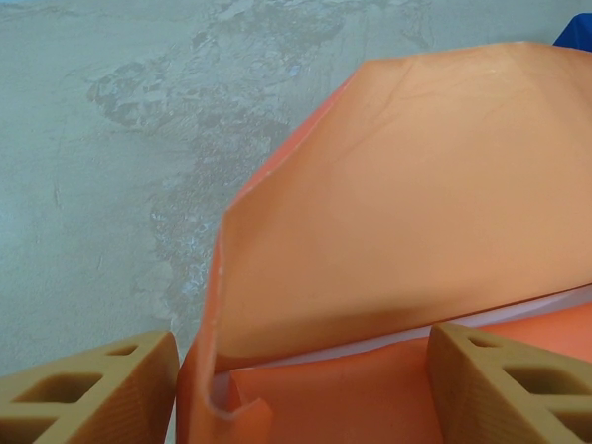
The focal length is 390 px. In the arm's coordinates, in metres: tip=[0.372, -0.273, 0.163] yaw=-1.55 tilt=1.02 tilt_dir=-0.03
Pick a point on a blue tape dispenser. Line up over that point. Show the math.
Blue tape dispenser: at (590, 32)
Where the gripper would land: (299, 344)
Gap right in the image ~ 0.229 m
Gap up in the image ~ 0.248 m
Image right, in the arm's axes = (cos(yaw), sin(yaw)) = (cos(-1.55), sin(-1.55)) = (0.021, -1.000)
Image up, in the arm's axes = (-sin(yaw), cos(yaw)) = (1.000, 0.021)
Move = gap right * image right + gap up * image up = 0.229 * (0.021, -1.000) + 0.248 * (1.000, 0.021) = (0.253, -0.224) m
Goal = tip + move = (0.372, -0.273) + (0.253, -0.224) = (0.625, -0.497) m
Length of the move = sqrt(0.253**2 + (-0.224)**2) = 0.338 m
Lined up already (within 0.02 m)? 0.338 >= 0.02, so no
